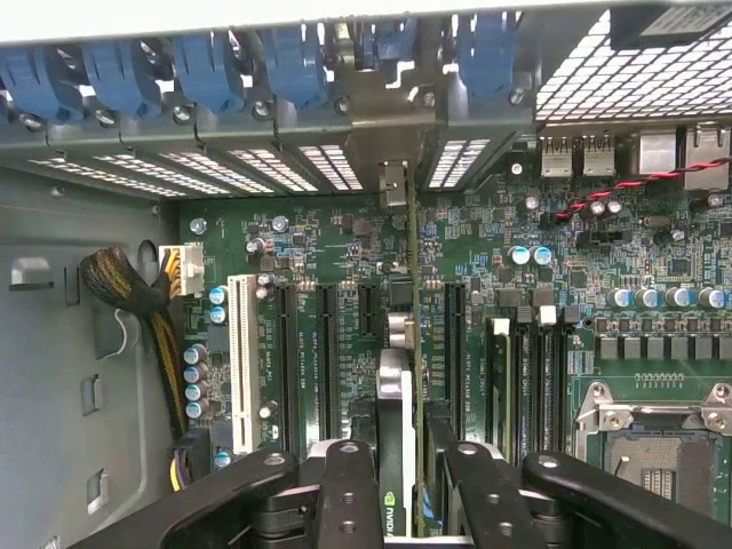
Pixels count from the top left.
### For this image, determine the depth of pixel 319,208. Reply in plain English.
Seen from the camera, pixel 319,208 lies at a depth of 22.0 cm.

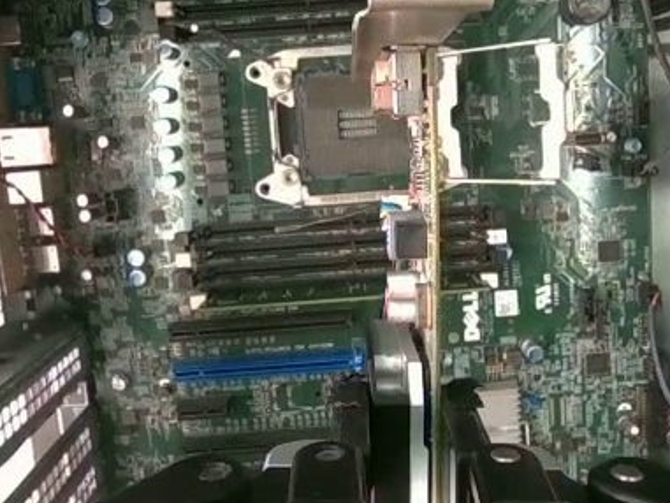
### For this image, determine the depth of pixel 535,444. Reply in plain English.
Seen from the camera, pixel 535,444 lies at a depth of 36.3 cm.

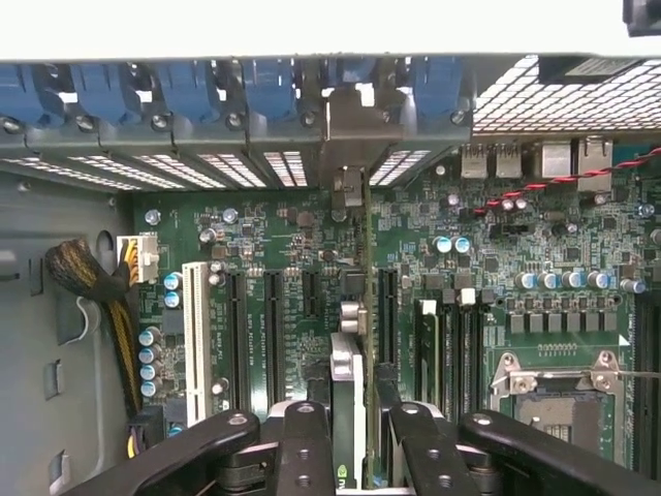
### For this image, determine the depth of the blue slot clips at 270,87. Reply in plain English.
Seen from the camera, the blue slot clips at 270,87 lies at a depth of 9.7 cm.

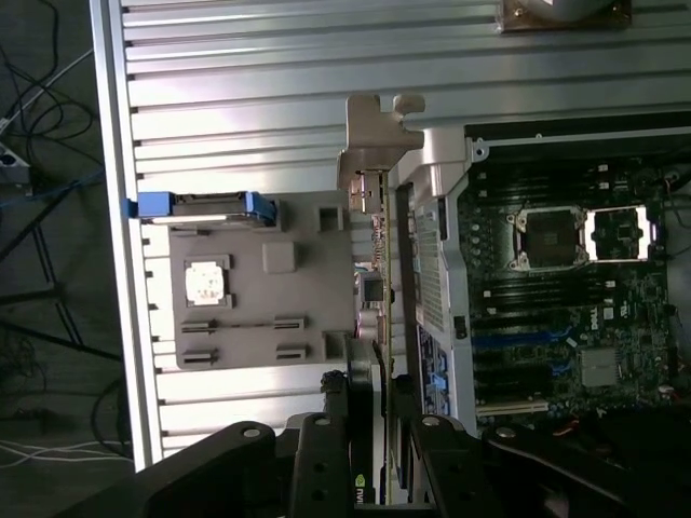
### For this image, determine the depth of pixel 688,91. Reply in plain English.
Seen from the camera, pixel 688,91 lies at a depth of 52.0 cm.

